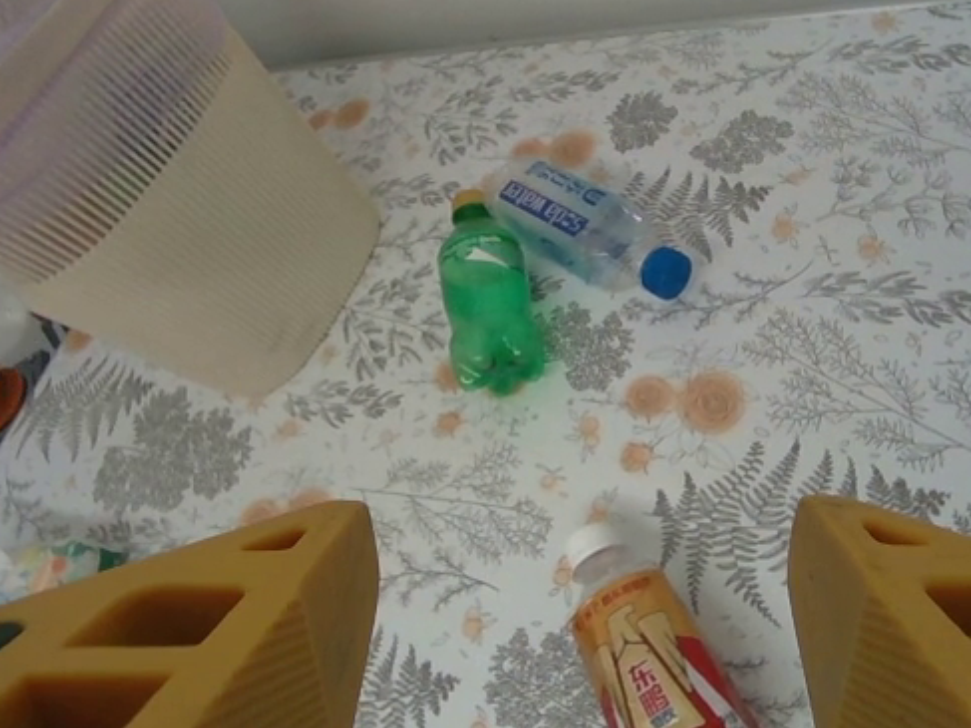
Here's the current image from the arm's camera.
Suppose someone mistakenly exchanged the positions of the green bottle seen at (499, 348) and the blue cap seen at (666, 268). Would the blue cap seen at (666, 268) end up on the left or right of the green bottle seen at (499, 348) from this camera's view?
Left.

Suppose the planner flips the frame vertically. Which side, left or right, holds the blue cap seen at (666, 268)?
Right.

Would the gripper need to open less wide for the blue cap seen at (666, 268) than for the green bottle seen at (499, 348)?
Yes.

